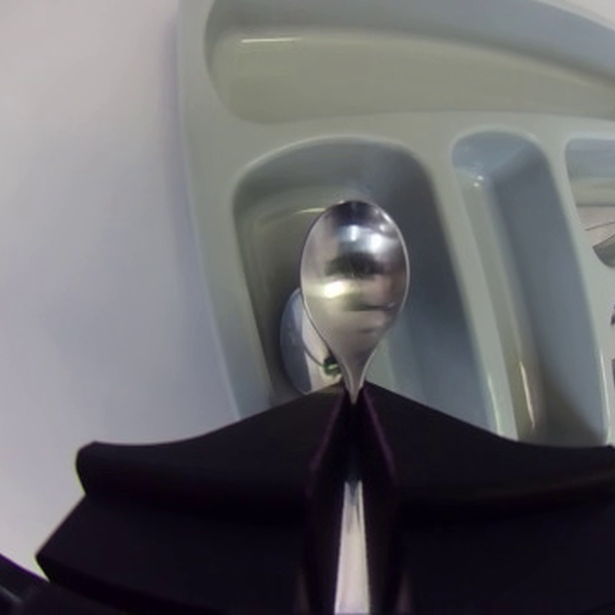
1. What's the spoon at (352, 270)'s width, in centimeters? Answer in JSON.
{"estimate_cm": 2.5}
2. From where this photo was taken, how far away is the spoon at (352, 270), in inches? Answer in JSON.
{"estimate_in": 3.7}
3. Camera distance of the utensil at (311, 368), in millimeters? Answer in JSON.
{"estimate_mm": 111}
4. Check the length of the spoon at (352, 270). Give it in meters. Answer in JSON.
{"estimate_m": 0.051}
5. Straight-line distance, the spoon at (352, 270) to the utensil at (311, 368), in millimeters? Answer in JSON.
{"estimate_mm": 35}
